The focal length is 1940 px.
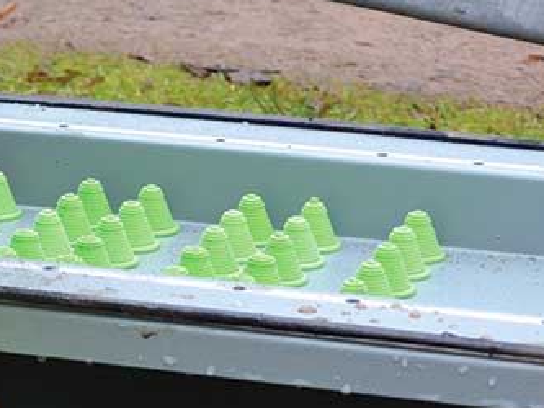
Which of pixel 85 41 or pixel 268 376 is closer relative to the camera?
pixel 268 376

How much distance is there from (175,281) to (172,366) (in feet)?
0.33

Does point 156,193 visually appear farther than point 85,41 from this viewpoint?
No

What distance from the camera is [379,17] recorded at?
5170 mm

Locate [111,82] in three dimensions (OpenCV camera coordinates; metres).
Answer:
(-0.34, -0.26, 4.18)

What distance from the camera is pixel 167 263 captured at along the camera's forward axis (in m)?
2.30

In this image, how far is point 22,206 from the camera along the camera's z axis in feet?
8.26

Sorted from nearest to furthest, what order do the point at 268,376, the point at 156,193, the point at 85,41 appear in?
1. the point at 268,376
2. the point at 156,193
3. the point at 85,41

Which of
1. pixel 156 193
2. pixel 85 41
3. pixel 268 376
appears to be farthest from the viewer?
pixel 85 41

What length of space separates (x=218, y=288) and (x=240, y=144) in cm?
57

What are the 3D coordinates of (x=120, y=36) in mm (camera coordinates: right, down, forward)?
(-371, -408, 4755)

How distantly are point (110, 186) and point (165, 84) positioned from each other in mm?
1738

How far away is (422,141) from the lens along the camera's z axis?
244cm

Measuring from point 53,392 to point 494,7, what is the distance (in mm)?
811

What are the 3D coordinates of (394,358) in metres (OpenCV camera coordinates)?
(0.11, 0.14, 1.75)

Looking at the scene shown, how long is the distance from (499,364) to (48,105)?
1018mm

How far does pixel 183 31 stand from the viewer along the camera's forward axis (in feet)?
15.8

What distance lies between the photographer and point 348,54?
4.73 m

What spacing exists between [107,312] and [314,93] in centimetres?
244

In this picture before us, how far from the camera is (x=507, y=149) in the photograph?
2397 millimetres

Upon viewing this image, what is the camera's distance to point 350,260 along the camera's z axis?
233 cm

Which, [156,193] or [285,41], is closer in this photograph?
[156,193]

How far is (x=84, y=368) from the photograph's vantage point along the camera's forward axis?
2.59 meters
